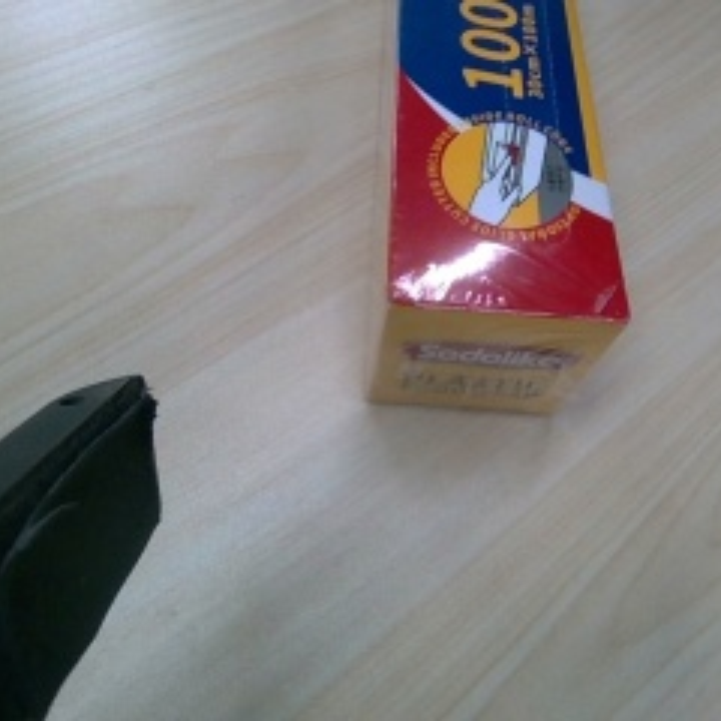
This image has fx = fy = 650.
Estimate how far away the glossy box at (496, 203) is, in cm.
14.8
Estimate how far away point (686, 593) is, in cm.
16.7
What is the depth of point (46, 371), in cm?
17.1
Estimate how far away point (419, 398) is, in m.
0.175
